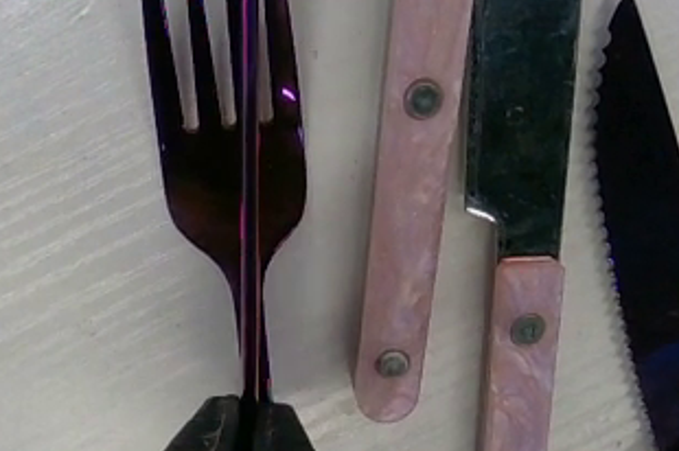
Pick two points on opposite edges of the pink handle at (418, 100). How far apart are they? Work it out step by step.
Physical span ≈ 1.1 cm
Edges: (384, 96), (458, 105)
Span in the image = √((458 - 384)² + (105 - 96)²) = 75 px
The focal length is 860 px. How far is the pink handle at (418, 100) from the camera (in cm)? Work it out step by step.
Distance from the camera = focal length × physical span / span in the image = 860 × 1.1 / 75 = 12.6 cm
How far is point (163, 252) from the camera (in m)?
0.145
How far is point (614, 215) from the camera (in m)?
0.145
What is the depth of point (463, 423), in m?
0.161
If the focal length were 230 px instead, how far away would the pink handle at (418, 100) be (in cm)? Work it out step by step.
Distance from the camera = focal length × physical span / span in the image = 230 × 1.1 / 75 = 3.4 cm
